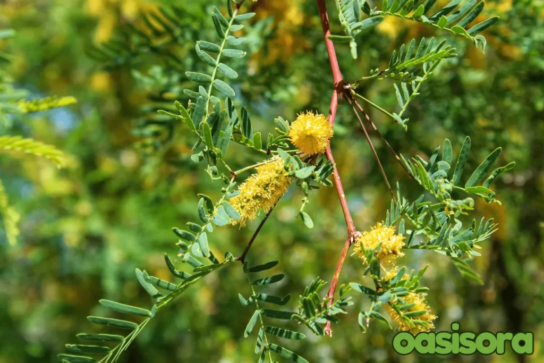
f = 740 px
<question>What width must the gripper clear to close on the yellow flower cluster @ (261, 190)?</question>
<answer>12 mm</answer>
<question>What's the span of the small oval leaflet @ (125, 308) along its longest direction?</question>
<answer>16 mm</answer>
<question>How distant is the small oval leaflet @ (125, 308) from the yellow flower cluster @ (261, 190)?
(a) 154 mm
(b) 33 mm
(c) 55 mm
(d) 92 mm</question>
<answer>c</answer>
